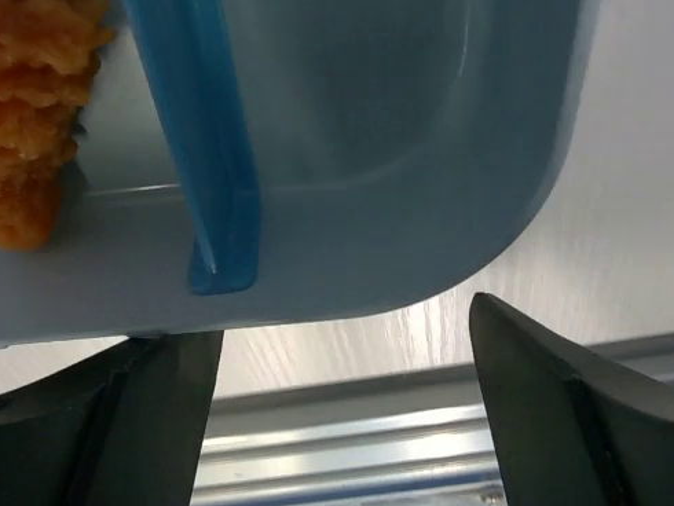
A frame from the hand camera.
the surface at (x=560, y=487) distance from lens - 3.5 inches
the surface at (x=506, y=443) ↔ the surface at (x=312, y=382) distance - 3.5 inches
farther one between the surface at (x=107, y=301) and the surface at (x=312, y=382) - the surface at (x=312, y=382)
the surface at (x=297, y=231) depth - 5.0 inches
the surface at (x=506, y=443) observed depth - 4.7 inches
